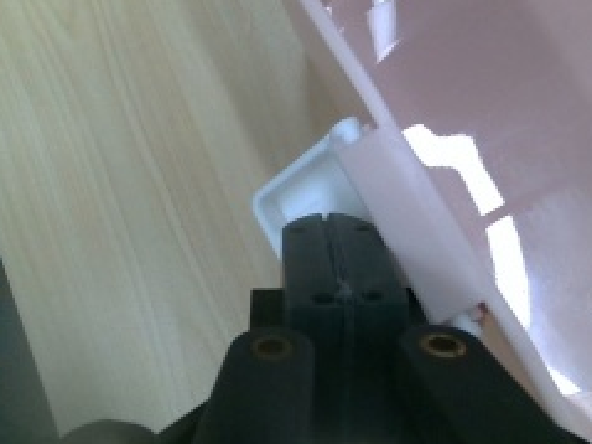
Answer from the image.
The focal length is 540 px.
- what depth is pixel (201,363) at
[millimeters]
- 220mm
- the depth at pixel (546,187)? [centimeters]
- 20.0cm
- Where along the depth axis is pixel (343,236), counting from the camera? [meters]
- 0.110m
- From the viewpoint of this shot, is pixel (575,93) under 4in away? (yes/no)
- no
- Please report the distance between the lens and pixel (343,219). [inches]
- 4.9in
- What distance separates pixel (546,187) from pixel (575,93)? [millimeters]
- 36mm
